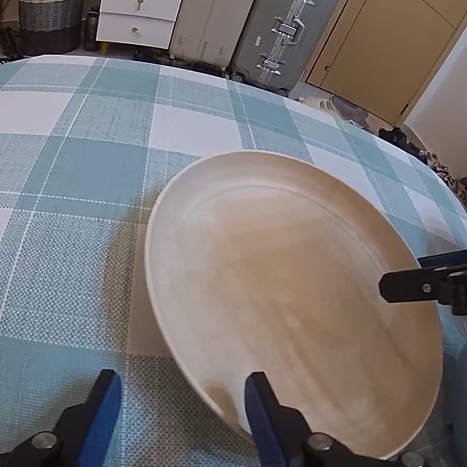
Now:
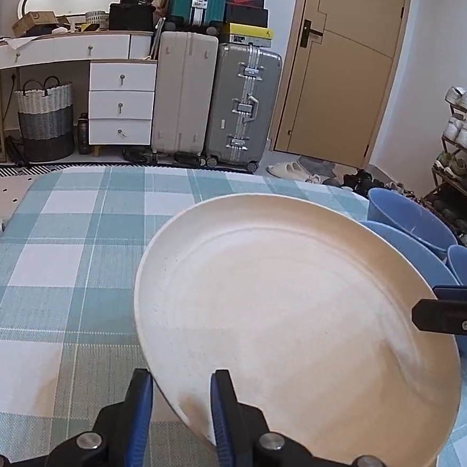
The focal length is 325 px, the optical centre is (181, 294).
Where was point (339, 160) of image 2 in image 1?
[373, 110]
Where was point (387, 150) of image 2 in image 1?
[427, 116]
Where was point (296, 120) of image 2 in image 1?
[338, 58]
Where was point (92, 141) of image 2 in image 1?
[100, 37]
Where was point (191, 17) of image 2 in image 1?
out of view
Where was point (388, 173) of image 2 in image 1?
[423, 140]
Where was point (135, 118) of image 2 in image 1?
[155, 18]
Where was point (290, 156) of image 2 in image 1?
[323, 93]
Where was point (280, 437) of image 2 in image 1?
on the gripper
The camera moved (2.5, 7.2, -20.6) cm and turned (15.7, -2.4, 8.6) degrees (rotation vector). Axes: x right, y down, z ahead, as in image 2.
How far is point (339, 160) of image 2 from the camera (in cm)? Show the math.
Same point in image 1: (373, 110)
Lens distortion: too large to triangulate
Estimated depth ≈ 226.5 cm
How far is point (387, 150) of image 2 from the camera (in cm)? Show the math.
Same point in image 1: (427, 116)
Lens distortion: too large to triangulate
Estimated depth ≈ 207.5 cm
